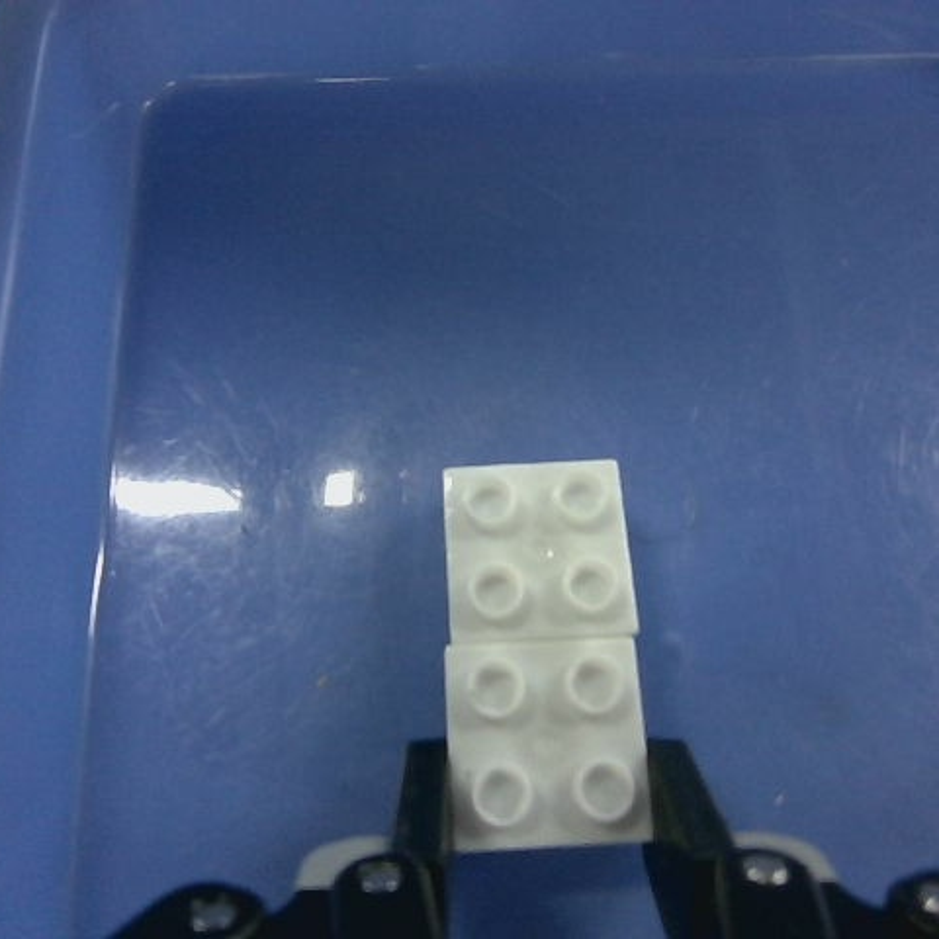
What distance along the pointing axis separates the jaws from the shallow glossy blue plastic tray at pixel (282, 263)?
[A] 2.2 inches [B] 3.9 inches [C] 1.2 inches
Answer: [A]
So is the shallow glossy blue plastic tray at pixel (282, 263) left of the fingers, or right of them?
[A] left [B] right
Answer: [A]
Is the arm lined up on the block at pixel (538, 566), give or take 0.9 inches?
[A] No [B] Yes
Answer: [A]
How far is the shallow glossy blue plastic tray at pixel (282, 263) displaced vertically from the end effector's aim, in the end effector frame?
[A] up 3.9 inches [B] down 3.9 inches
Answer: [A]
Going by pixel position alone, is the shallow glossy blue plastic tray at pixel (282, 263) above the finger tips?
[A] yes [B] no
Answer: [A]
